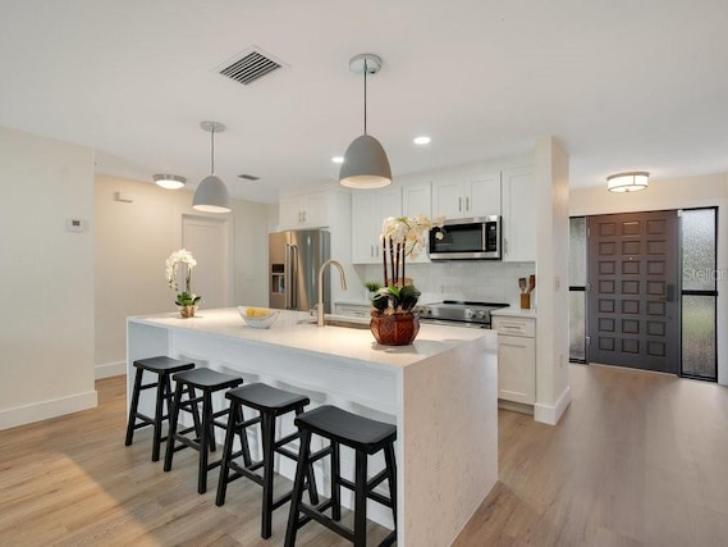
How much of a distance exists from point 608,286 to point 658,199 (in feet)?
3.92

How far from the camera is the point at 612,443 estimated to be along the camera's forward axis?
3028mm

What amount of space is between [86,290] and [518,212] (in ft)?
13.5

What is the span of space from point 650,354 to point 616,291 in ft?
2.82

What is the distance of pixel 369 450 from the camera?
158 centimetres

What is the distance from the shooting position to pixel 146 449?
2.81 metres

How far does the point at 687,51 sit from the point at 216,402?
3560mm

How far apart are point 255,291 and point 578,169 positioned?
4868mm

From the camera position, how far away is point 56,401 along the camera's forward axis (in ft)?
11.1

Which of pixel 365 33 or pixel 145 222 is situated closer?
pixel 365 33

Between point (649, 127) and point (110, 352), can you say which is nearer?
point (649, 127)

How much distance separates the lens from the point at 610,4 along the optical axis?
1.73m

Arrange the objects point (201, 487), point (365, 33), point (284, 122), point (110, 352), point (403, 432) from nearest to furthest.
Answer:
point (403, 432) < point (365, 33) < point (201, 487) < point (284, 122) < point (110, 352)

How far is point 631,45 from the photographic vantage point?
203cm

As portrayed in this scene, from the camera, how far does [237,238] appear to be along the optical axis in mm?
6176

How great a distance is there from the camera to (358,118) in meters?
2.91

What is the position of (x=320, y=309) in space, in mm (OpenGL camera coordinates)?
(-282, -229, -2546)

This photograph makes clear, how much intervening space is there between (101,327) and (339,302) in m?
2.85

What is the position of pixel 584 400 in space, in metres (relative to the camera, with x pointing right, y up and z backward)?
(2.18, -1.26, -4.04)

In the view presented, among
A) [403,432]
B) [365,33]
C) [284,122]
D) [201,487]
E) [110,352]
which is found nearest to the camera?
[403,432]

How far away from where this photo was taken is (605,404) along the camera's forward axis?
12.8 ft

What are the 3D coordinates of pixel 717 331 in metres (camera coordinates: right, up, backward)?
(4.07, -0.66, -4.74)

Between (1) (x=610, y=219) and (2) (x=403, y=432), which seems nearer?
(2) (x=403, y=432)
